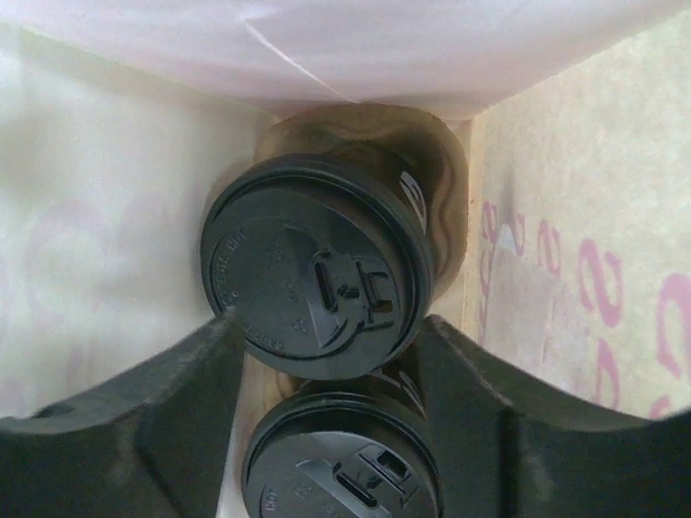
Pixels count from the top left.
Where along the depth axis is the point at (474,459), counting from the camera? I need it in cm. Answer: 8.8 cm
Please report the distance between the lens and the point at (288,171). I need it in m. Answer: 0.157 m
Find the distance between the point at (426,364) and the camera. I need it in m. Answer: 0.132 m
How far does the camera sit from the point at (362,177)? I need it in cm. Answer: 15.7 cm
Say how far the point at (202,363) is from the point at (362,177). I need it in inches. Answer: 3.2 in
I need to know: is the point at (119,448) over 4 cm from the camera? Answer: yes
